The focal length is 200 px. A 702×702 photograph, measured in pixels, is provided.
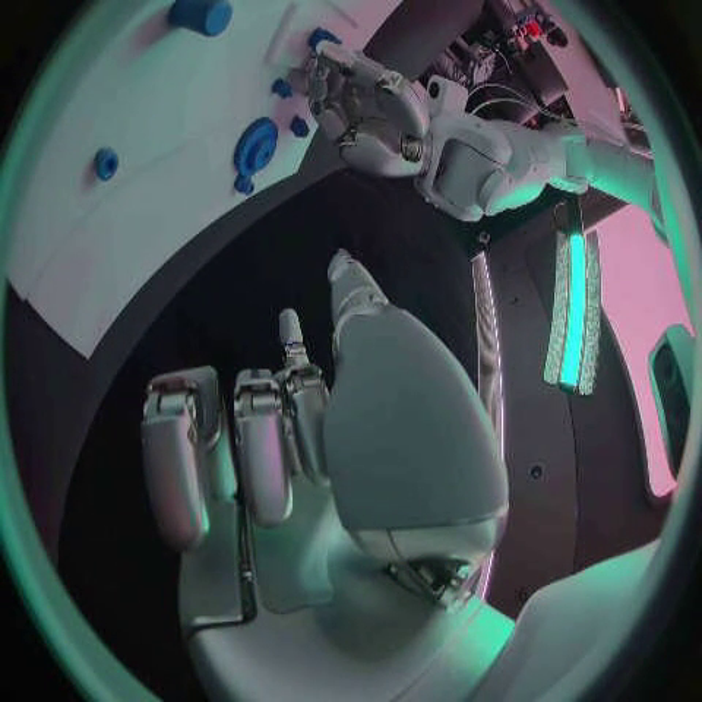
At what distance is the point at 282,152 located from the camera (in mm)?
230

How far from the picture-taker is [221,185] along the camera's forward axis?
17.0 centimetres

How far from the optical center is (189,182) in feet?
0.407

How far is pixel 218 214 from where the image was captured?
202mm

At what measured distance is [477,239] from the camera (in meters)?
1.897

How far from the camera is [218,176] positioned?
15.6cm

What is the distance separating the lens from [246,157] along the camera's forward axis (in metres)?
0.161

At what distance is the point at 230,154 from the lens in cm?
14.7
